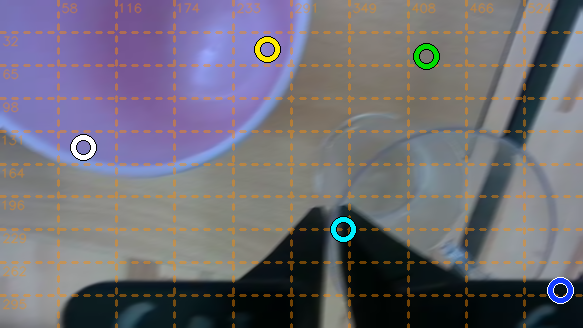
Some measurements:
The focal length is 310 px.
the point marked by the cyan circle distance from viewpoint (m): 0.09
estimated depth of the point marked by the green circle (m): 0.30
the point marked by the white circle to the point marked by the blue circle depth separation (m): 0.05
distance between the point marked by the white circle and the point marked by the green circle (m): 0.31
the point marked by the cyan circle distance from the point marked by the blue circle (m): 0.06
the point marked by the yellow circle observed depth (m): 0.16
